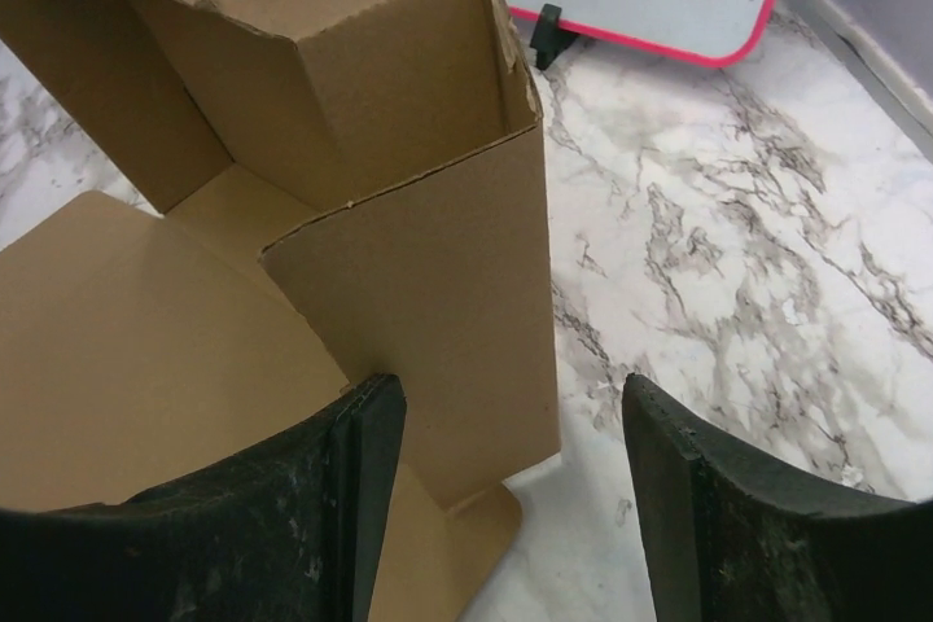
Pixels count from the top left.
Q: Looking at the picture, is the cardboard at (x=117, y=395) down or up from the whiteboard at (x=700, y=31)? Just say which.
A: down
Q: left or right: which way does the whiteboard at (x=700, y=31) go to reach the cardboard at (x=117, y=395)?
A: left
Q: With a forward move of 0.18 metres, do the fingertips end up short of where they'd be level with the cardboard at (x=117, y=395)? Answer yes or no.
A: no
